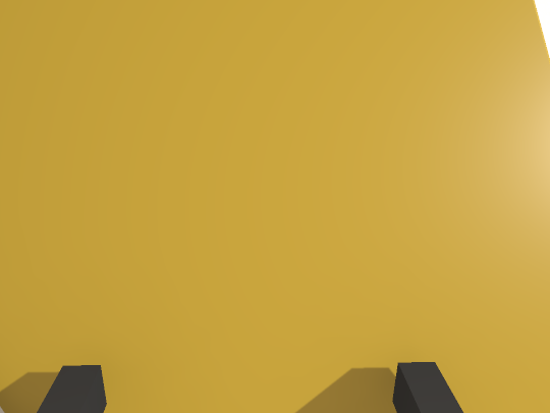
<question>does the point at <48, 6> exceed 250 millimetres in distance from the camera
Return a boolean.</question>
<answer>false</answer>
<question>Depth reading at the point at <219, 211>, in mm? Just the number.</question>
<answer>147</answer>
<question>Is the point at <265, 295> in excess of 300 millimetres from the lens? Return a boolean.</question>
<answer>false</answer>
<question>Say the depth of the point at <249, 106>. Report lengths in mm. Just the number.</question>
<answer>151</answer>
